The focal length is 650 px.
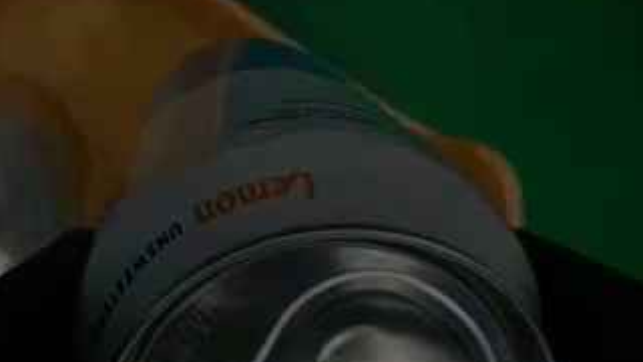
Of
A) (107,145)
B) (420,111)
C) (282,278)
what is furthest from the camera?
(420,111)

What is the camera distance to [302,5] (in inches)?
9.96

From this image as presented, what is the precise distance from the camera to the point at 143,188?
0.09 m

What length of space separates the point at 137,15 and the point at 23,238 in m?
0.13

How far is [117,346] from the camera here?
0.236ft

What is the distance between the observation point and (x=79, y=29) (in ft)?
0.76

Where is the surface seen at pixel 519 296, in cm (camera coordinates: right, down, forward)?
(2.2, 1.3, 7.9)

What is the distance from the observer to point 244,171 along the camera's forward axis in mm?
81

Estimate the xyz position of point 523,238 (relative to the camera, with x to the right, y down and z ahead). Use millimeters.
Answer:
(29, 8, 100)

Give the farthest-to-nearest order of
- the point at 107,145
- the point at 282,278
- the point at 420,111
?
the point at 420,111 > the point at 107,145 > the point at 282,278

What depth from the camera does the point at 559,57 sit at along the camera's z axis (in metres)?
0.29

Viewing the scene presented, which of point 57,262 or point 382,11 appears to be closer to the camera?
point 57,262

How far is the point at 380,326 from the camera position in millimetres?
77

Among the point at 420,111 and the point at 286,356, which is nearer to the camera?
the point at 286,356

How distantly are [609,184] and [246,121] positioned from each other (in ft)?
0.83

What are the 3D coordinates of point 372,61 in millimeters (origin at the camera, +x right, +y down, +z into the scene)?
(20, -48, 266)

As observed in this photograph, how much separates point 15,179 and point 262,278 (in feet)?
0.28

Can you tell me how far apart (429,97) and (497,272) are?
202mm

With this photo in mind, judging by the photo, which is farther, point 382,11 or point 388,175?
point 382,11

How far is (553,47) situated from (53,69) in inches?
8.02

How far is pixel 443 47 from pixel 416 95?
2.2 cm

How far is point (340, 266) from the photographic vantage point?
0.240 ft

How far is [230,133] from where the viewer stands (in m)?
0.09
